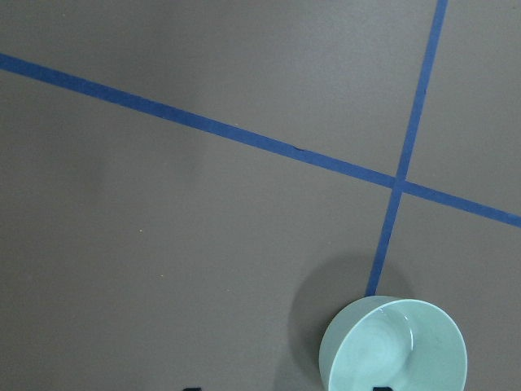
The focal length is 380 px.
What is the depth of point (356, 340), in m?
0.321
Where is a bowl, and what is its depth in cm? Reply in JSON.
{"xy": [384, 344], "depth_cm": 32.8}
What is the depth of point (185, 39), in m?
0.275
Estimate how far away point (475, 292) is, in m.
0.351
